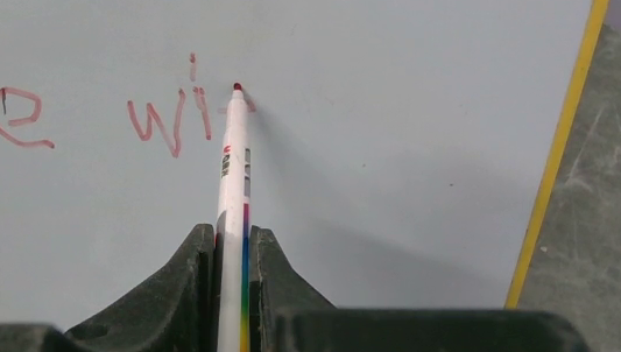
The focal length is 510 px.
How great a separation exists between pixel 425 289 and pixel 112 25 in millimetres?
201

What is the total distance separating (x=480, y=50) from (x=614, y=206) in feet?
1.06

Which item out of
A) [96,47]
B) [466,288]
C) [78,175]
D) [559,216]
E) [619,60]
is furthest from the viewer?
[619,60]

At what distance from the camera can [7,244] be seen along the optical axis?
222 millimetres

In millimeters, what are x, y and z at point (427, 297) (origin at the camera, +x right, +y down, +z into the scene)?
(62, 65, 279)

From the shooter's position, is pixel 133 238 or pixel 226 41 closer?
pixel 226 41

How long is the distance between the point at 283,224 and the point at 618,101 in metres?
0.42

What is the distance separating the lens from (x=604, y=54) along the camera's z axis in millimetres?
539

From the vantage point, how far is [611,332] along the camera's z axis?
41.6 cm

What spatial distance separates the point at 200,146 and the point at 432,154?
0.342 ft

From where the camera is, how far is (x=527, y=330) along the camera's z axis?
1.43 inches

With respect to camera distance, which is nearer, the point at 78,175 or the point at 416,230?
the point at 78,175

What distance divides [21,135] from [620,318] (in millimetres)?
445

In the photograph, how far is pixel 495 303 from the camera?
0.29 meters

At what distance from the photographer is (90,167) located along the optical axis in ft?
0.69

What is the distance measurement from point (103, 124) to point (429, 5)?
0.460ft

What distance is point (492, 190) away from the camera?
0.820 ft

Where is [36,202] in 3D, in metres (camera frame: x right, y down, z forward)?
(-0.123, 0.012, 0.214)

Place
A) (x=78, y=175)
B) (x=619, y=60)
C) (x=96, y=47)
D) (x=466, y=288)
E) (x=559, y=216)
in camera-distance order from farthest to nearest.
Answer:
(x=619, y=60), (x=559, y=216), (x=466, y=288), (x=78, y=175), (x=96, y=47)

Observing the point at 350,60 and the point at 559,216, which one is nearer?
the point at 350,60

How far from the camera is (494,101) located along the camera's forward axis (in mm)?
228

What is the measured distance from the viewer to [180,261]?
11.5cm

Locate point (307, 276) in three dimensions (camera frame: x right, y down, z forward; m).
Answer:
(-0.002, 0.051, 0.258)
